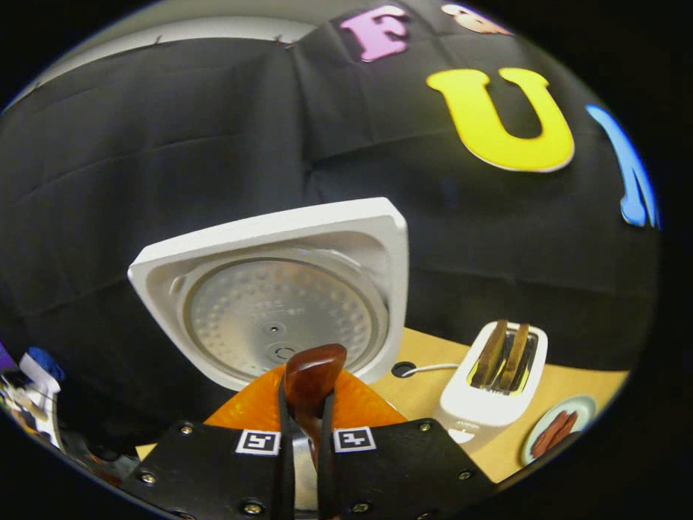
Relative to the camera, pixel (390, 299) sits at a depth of 7 inches.
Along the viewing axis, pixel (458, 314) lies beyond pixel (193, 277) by 18 inches.
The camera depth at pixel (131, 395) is 20 inches.
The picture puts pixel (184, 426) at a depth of 2 inches.
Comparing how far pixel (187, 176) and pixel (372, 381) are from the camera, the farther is pixel (187, 176).
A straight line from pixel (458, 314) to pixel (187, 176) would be 39 inches long.
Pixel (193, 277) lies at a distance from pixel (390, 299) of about 6 inches.
